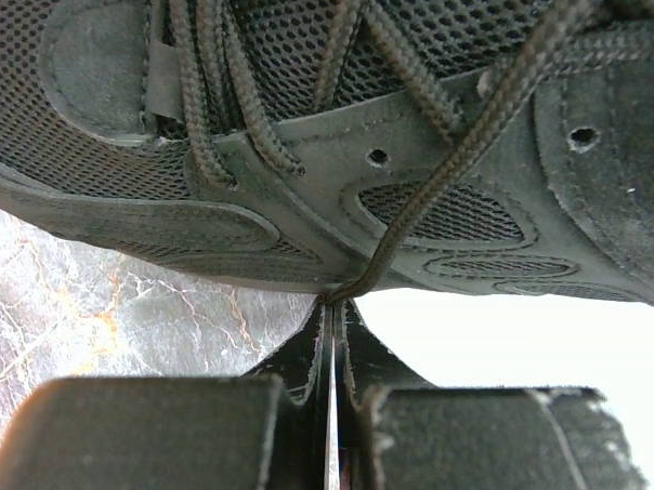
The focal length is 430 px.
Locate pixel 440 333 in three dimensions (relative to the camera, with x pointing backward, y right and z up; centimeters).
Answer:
(-16.5, 4.4, -3.5)

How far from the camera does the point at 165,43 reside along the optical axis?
0.076 m

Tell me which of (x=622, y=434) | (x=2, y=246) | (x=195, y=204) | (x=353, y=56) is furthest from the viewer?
(x=2, y=246)

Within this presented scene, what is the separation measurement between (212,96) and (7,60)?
0.042 metres

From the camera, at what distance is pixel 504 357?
0.167 metres

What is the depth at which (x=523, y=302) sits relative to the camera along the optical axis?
0.163 metres

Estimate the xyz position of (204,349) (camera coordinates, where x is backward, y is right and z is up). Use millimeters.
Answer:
(-165, -48, -41)

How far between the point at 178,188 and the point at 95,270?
92mm

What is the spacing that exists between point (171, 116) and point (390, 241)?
0.154 feet

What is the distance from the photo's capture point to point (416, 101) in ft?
0.203

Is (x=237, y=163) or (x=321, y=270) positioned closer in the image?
(x=237, y=163)

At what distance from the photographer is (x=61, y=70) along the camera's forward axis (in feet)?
0.262

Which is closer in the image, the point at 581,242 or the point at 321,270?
the point at 581,242

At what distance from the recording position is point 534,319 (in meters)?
0.164

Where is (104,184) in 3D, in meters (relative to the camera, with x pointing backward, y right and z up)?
(-0.092, -0.048, 0.013)

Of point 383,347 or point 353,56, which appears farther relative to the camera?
point 383,347

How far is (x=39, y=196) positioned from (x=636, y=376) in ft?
0.708

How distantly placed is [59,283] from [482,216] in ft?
0.508

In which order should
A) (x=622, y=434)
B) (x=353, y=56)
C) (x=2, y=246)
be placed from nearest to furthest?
1. (x=622, y=434)
2. (x=353, y=56)
3. (x=2, y=246)

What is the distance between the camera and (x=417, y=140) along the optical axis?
6.6 centimetres

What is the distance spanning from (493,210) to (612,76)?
0.088 feet

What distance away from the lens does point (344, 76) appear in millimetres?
65

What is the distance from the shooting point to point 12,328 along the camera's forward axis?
16.3 centimetres
